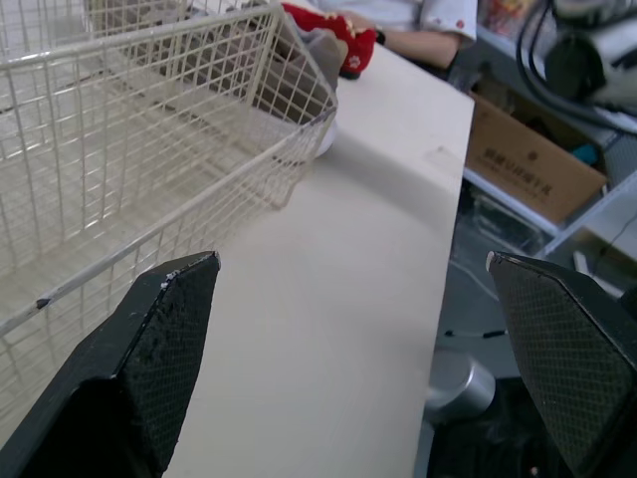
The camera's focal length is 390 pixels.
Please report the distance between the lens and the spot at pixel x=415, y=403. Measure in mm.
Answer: 277
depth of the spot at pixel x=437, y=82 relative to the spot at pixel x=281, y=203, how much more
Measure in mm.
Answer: 391
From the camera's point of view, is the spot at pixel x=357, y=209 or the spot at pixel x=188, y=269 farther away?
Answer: spot at pixel x=357, y=209
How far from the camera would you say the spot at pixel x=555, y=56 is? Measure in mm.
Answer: 306
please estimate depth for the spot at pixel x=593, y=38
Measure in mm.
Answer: 289
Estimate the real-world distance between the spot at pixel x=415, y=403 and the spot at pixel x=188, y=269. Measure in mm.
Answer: 245
